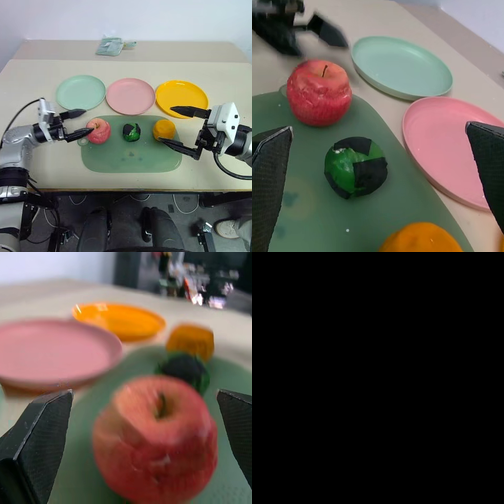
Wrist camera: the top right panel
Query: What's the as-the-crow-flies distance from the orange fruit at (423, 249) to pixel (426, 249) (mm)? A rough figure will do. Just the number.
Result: 3
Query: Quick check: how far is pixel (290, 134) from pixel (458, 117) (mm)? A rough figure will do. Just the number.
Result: 360
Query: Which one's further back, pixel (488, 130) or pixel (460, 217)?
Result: pixel (460, 217)
